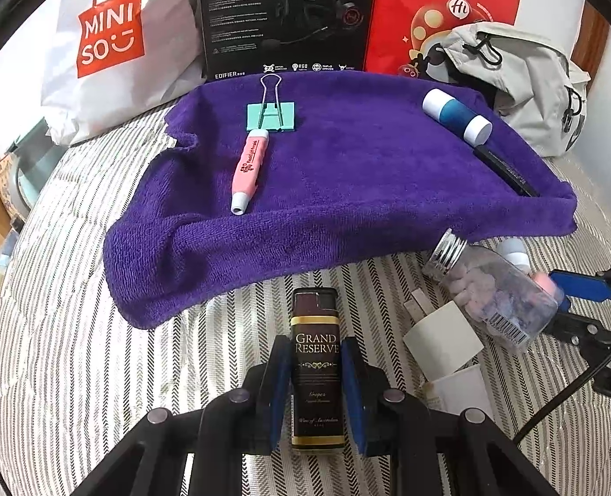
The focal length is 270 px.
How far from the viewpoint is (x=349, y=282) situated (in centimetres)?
14.4

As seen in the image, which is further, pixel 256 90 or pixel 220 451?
pixel 256 90

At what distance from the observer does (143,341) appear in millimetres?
121

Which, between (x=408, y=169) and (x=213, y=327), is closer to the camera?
(x=213, y=327)

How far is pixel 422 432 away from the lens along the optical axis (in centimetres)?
5.5

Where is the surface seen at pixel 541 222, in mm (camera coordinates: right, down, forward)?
(191, -28, 156)

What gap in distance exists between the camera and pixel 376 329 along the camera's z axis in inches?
5.05

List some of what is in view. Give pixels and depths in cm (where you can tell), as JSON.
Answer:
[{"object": "striped bedspread", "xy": [77, 366]}, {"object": "Grand Reserve lighter", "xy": [317, 370], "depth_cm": 10.7}, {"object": "striped bedding", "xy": [77, 344]}, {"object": "plush purple towel", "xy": [363, 182], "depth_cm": 18.4}]

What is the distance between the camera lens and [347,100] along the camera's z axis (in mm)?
256

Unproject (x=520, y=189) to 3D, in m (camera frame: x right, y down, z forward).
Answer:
(0.200, -0.062, 0.190)

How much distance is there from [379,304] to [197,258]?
95 millimetres

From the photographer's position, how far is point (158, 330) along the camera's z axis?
125mm

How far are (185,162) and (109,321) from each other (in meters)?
0.108

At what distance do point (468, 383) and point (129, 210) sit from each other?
0.182 meters

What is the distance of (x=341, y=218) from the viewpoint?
124 mm

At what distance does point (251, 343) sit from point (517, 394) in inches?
6.05

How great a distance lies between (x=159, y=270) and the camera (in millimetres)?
110

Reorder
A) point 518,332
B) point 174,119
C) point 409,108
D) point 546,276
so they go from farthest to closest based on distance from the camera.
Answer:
point 409,108, point 174,119, point 546,276, point 518,332
